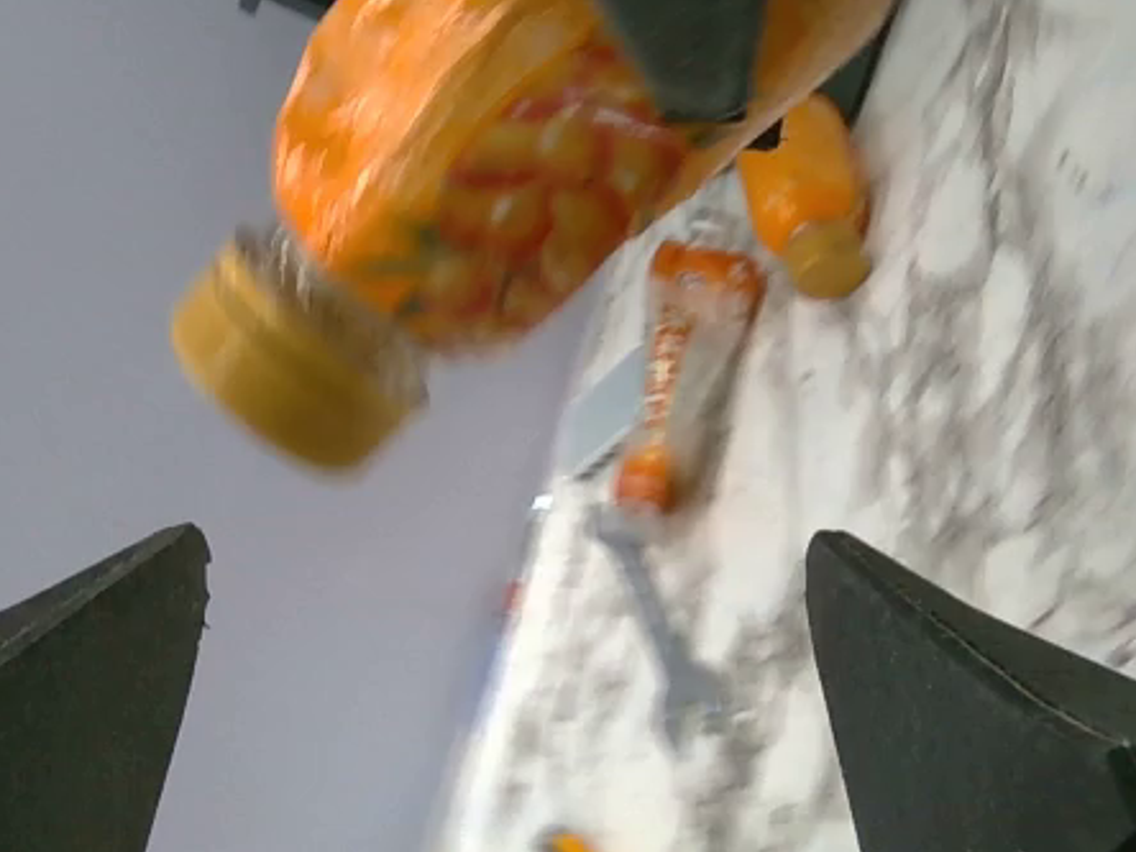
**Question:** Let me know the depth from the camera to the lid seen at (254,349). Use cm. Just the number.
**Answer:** 14.4

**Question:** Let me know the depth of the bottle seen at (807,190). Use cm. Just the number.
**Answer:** 53.0

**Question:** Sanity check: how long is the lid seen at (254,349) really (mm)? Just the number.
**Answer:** 36

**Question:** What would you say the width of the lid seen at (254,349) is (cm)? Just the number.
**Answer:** 2.1

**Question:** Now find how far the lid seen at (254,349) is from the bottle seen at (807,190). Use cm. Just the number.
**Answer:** 44.0

